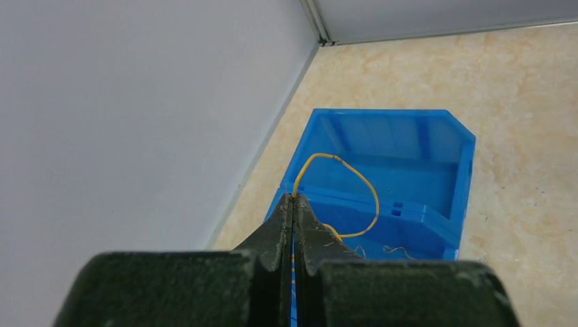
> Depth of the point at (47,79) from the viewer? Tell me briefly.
Roughly 0.362 metres from the viewpoint.
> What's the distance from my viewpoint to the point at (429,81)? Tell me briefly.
0.566 metres or so.
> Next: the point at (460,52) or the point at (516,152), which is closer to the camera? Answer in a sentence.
The point at (516,152) is closer.
